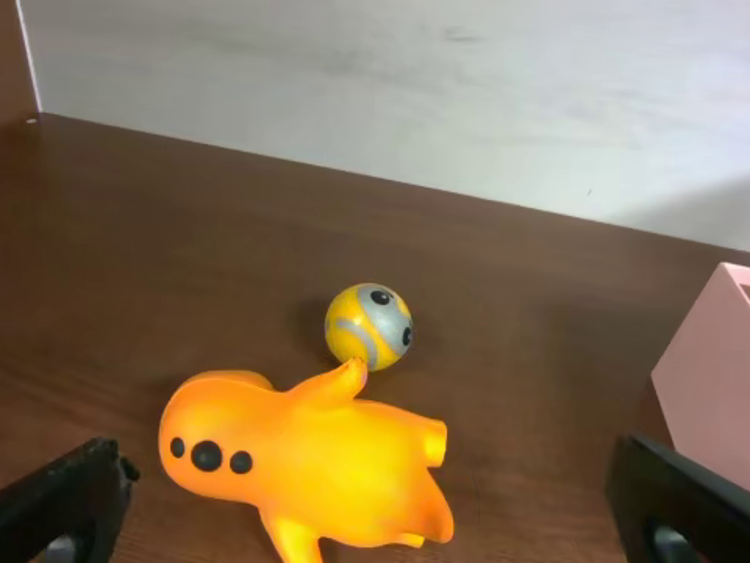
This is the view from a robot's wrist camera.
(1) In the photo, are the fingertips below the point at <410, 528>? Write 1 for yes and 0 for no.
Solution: 0.
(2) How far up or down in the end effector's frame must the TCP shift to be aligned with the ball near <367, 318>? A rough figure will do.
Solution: 8 cm down.
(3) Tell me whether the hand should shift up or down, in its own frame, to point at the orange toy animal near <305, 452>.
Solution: Down.
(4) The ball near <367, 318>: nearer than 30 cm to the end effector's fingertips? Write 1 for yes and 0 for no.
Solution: 1
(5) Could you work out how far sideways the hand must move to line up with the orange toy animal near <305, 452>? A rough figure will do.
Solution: 3 cm left.
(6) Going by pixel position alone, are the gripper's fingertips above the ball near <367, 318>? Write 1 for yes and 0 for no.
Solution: 0.
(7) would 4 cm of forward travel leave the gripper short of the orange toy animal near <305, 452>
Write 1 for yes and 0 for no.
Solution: 1
